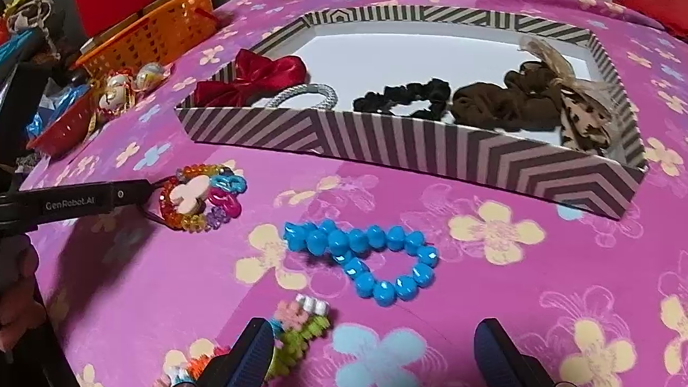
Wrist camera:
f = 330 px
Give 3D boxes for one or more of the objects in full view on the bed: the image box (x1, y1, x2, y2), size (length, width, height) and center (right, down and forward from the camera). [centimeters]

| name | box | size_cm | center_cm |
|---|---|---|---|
| colorful flower bead bracelet | [283, 219, 439, 307] | [6.6, 3.7, 1.7] | [0.8, 2.4, 14.6] |

